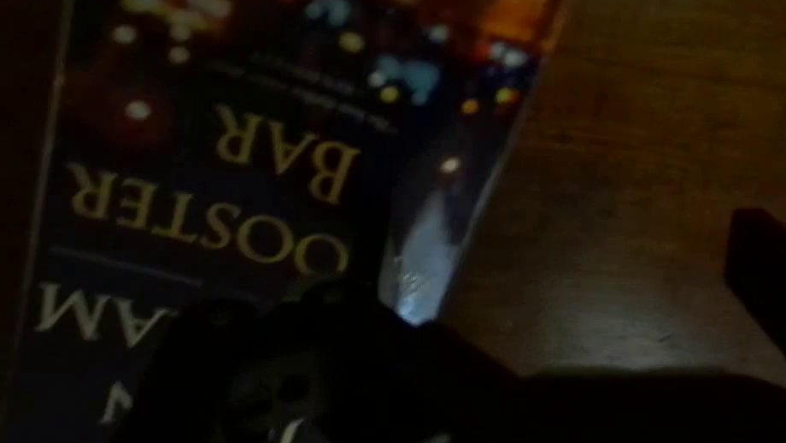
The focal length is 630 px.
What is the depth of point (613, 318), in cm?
22.1
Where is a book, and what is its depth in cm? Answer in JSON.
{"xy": [309, 37], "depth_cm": 14.4}
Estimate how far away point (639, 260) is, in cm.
21.2
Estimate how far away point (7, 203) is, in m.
0.18
